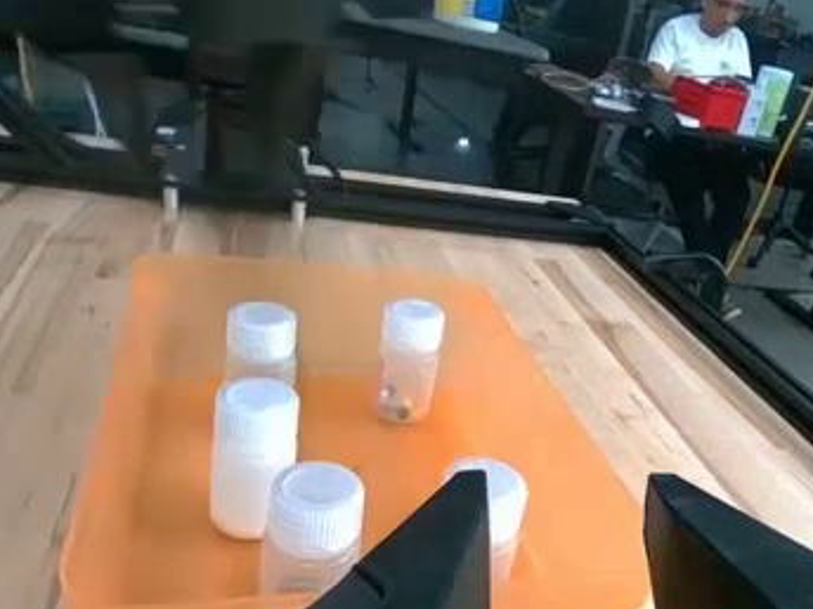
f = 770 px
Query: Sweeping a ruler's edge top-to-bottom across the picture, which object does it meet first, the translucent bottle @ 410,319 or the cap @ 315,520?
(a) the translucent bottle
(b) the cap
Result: a
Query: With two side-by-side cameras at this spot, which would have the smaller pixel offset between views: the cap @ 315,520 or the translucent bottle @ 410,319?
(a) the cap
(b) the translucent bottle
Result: b
